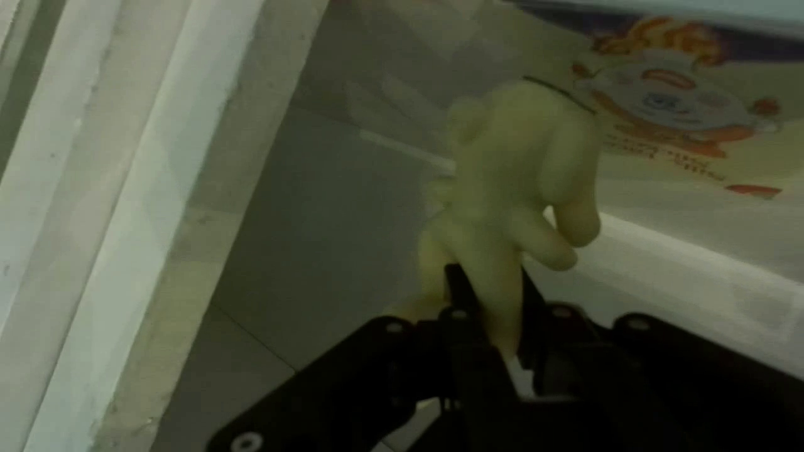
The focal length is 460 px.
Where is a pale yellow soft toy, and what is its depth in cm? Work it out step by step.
Location: (496, 169)
Edges: (484, 307), (548, 86)
Size in the image = sqrt((548 - 484)**2 + (307 - 86)**2) = 230 px
Real size ~ 6.7 cm
Depth = focal length * real size / size in the image = 460 * 6.7 / 230 = 13.4 cm
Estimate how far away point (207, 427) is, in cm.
65.5
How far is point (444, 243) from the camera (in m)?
0.152
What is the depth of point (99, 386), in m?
0.184
